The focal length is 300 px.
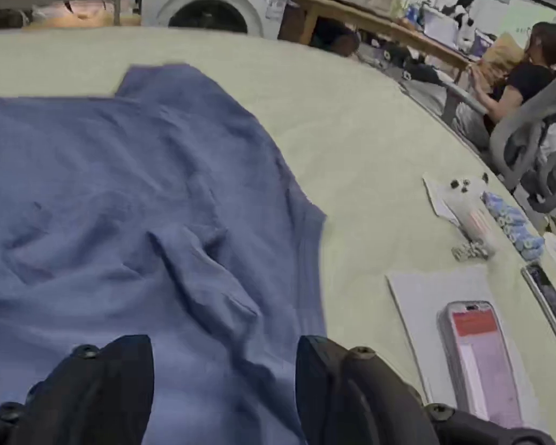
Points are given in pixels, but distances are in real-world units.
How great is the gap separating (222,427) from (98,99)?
35.7 cm

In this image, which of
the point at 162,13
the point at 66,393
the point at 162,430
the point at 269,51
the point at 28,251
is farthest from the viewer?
the point at 162,13

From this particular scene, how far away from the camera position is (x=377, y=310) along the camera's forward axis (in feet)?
0.793

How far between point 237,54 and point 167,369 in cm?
68.6

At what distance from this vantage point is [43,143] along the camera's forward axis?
244 millimetres

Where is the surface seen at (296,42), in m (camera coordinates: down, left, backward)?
(-0.793, -0.109, -1.205)

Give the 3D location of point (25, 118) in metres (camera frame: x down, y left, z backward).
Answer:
(-0.123, 0.292, -0.259)

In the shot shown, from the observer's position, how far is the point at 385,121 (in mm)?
559

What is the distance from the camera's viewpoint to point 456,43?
4.824 ft

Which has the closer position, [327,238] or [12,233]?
[12,233]

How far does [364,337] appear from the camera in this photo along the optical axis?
0.221 metres

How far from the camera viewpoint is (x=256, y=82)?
0.519 meters

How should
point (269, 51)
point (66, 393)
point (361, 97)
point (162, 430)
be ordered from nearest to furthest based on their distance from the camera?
point (66, 393) → point (162, 430) → point (361, 97) → point (269, 51)

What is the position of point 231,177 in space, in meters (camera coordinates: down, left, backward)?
(-0.044, 0.044, -0.289)

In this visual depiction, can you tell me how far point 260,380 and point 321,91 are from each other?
1.802 feet

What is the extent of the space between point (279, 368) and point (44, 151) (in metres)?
0.292

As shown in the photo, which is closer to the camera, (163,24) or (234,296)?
(234,296)

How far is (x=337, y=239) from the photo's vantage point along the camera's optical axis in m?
0.286

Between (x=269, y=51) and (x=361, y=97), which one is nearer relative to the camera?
(x=361, y=97)

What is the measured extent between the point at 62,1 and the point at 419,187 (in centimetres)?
138.4

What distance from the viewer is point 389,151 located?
1.502 ft

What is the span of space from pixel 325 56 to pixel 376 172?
69.7cm

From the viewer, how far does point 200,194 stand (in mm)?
254
